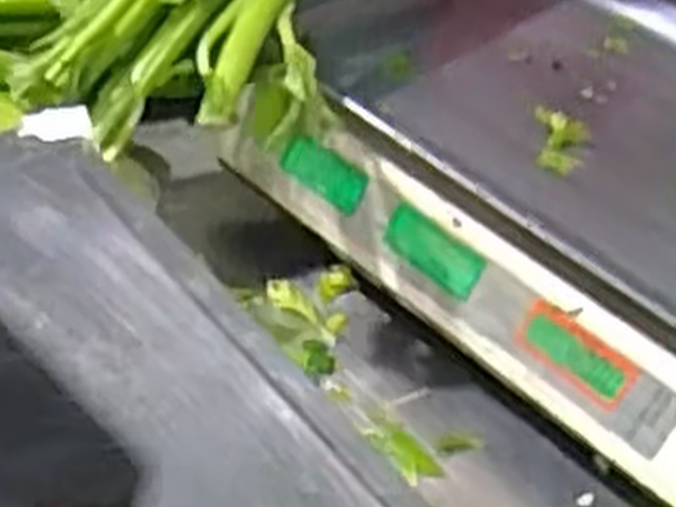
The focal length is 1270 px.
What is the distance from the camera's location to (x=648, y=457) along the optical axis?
0.61m

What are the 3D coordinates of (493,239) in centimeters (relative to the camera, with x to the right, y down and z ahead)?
(7.4, -0.6, 64.4)

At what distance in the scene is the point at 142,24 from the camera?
0.66 metres

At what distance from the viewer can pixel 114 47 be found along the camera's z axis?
65.9 cm

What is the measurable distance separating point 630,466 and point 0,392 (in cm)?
44.5

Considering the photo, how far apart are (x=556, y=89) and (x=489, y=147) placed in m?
0.07

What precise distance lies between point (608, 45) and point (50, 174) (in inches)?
15.15

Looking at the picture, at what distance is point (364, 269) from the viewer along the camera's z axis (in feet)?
2.31

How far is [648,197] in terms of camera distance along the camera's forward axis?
0.67 meters

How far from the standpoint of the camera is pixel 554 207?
0.66 meters

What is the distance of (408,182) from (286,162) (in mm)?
75

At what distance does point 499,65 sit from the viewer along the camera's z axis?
75.5 centimetres

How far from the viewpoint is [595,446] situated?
2.063 feet

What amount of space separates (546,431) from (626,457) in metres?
0.06

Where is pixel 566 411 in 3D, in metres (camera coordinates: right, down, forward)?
(0.108, 0.077, 0.634)

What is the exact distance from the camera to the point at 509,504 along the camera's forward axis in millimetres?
647

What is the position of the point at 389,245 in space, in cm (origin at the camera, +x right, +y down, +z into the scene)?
(2.6, -0.3, 68.5)

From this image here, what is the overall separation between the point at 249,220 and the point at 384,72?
0.14 metres
